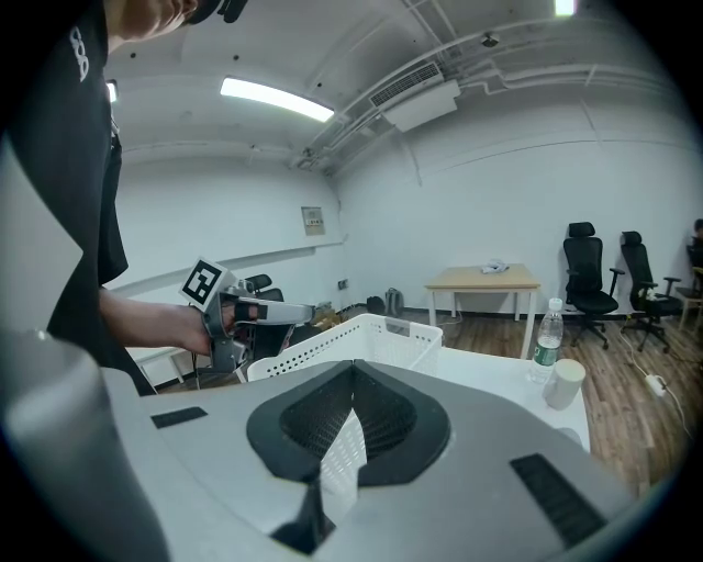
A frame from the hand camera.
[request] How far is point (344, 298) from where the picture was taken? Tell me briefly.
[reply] Point (344, 298) sits 345 cm from the camera.
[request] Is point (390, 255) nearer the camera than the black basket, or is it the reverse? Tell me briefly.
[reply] There isn't a black basket in this view.
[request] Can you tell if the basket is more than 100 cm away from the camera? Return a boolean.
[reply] false
